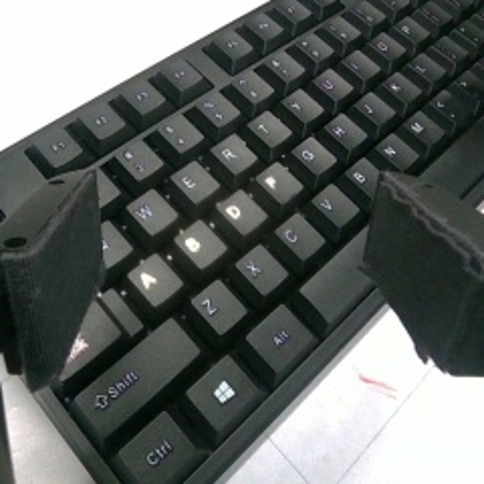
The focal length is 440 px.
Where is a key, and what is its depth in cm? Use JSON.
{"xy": [126, 392], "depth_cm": 12.2}
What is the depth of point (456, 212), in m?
0.085
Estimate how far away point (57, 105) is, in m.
0.186
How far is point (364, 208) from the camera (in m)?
0.159
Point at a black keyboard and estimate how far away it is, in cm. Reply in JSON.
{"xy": [238, 144], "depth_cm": 16.1}
